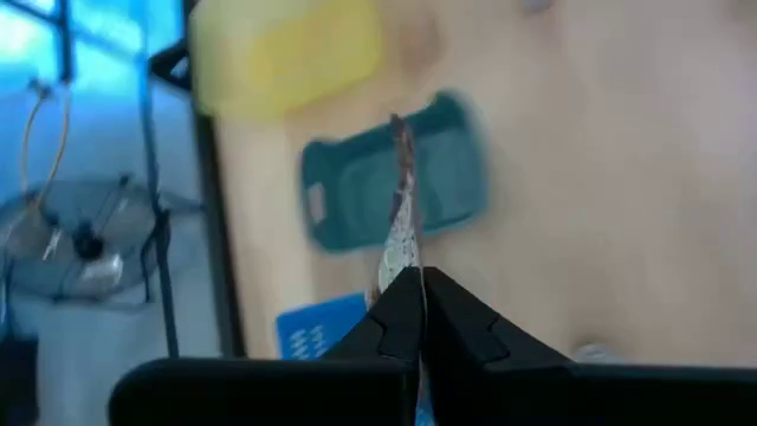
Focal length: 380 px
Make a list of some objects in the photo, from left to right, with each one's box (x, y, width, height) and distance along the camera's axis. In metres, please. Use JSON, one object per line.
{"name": "yellow plastic container", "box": [190, 0, 192, 121], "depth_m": 0.445}
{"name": "blue plastic object", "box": [276, 293, 91, 67], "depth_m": 0.321}
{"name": "blue plastic object", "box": [300, 92, 187, 160], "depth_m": 0.374}

